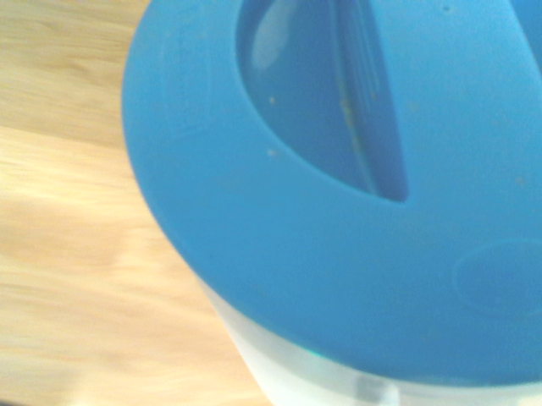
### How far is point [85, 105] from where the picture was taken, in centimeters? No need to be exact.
Roughly 43 cm

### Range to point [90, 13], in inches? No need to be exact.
Roughly 18 in

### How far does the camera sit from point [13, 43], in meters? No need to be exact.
Roughly 0.44 m

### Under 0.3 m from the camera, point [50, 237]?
No

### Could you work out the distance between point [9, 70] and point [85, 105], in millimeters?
Roughly 72 mm

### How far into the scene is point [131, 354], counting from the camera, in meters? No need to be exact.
Roughly 0.38 m

